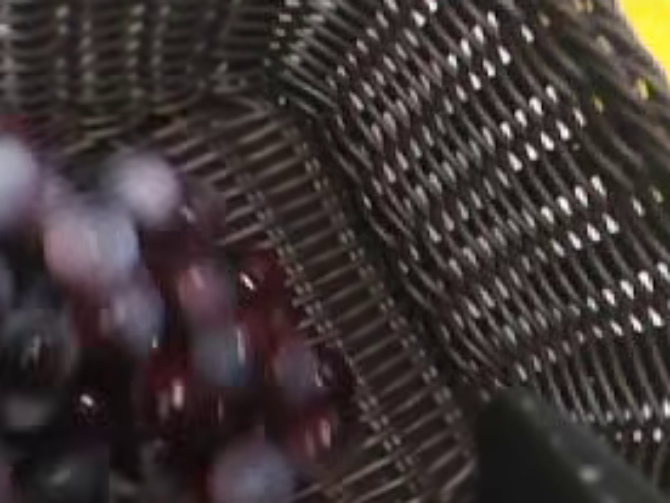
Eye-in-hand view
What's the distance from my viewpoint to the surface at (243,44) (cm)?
33.6 centimetres
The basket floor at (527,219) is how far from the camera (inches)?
12.1 inches
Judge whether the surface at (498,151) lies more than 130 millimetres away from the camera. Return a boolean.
true
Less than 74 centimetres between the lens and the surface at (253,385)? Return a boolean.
true
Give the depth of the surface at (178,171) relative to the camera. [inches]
13.0 inches
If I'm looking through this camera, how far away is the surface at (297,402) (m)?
0.312 metres
